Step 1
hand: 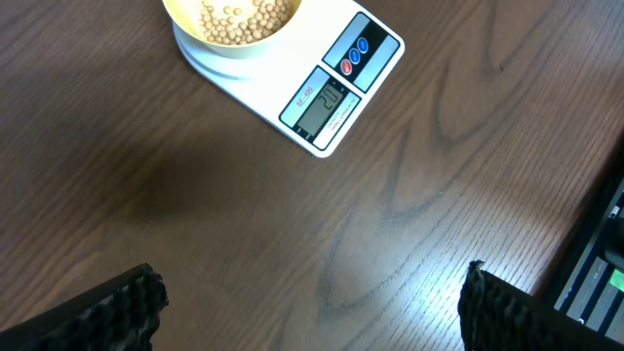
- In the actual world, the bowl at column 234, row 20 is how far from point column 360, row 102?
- 13.9 cm
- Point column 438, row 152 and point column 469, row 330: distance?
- 25.6 cm
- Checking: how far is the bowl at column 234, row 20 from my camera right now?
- 28.0 cm
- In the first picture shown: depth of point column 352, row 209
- 31.8 cm
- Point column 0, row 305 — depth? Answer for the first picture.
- 29.5 cm
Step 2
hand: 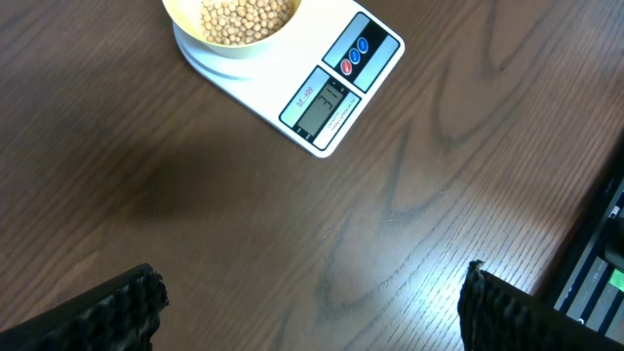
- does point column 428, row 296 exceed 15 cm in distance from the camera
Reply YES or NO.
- YES
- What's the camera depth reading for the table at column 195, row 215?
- 31.2 cm
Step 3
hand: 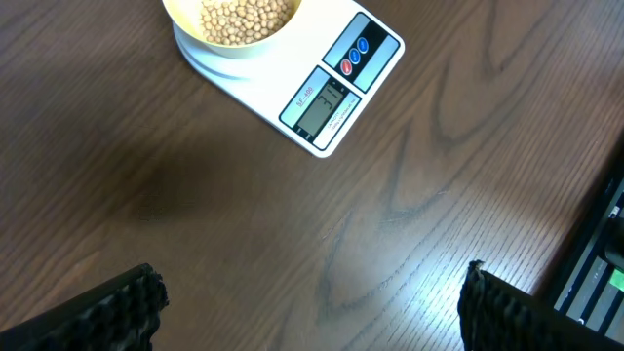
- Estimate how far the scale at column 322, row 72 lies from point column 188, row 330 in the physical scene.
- 28.0 cm
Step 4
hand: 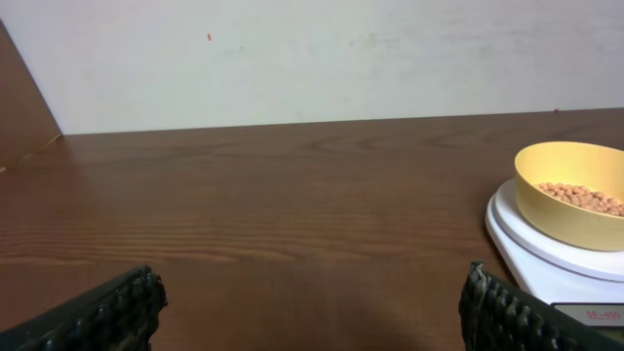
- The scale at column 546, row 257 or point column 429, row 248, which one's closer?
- The scale at column 546, row 257
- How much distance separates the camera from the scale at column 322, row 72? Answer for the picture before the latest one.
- 31.3 cm
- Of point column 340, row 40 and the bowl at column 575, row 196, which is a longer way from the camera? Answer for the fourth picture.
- Point column 340, row 40
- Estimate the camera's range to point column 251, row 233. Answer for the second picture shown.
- 31.2 cm
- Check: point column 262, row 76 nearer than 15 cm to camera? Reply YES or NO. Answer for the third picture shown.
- NO
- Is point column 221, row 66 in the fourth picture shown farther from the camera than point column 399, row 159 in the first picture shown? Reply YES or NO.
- YES
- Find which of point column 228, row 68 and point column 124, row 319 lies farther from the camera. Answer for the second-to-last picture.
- Point column 228, row 68
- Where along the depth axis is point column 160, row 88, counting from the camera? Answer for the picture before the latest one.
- 32.6 cm
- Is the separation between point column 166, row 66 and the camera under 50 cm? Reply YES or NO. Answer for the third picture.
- YES
